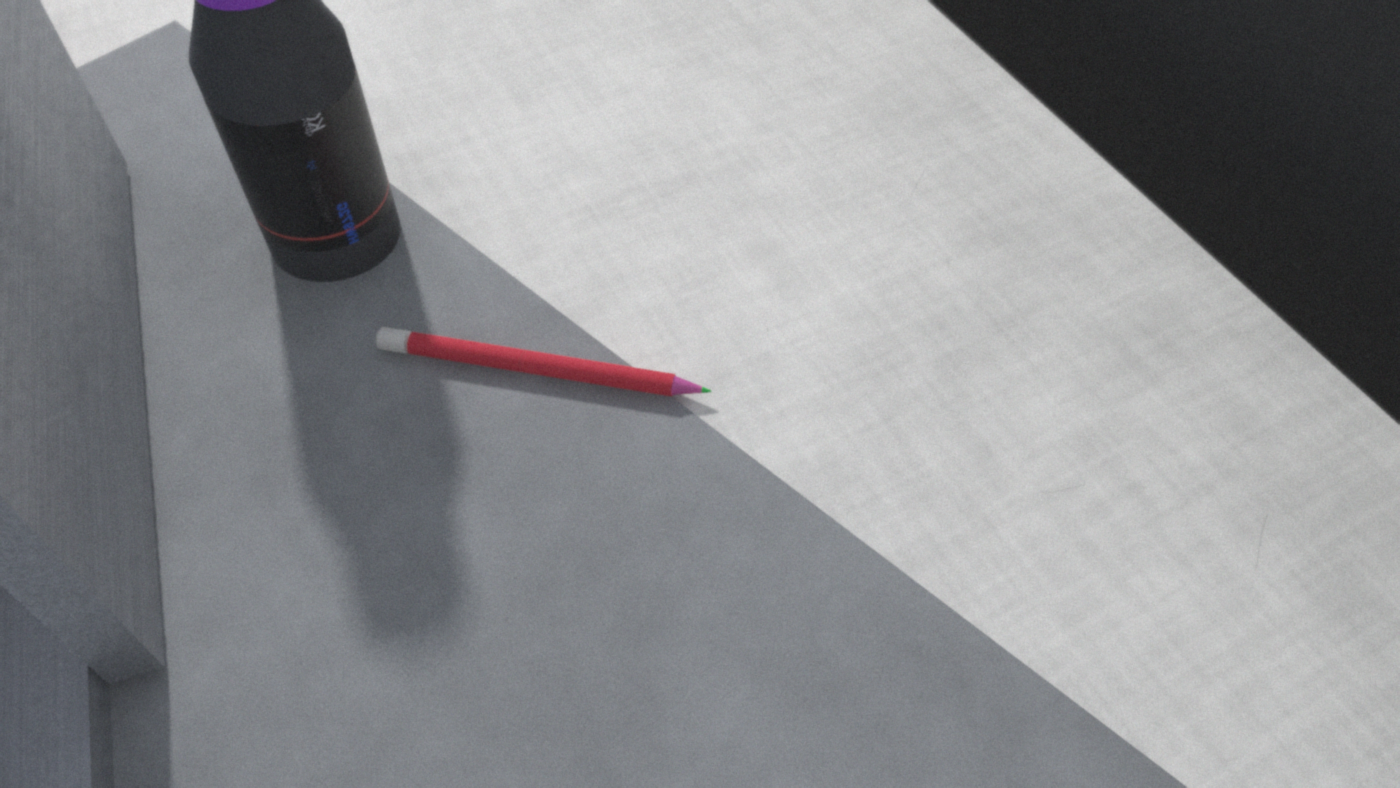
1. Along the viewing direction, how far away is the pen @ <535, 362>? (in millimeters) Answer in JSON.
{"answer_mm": 350}
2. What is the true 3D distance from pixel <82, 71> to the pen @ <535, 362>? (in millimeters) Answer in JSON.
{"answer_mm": 252}
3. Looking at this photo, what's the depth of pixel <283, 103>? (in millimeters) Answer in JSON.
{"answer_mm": 320}
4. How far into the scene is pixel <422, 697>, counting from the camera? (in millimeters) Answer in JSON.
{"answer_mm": 291}
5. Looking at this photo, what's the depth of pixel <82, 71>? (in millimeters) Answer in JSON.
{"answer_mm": 446}
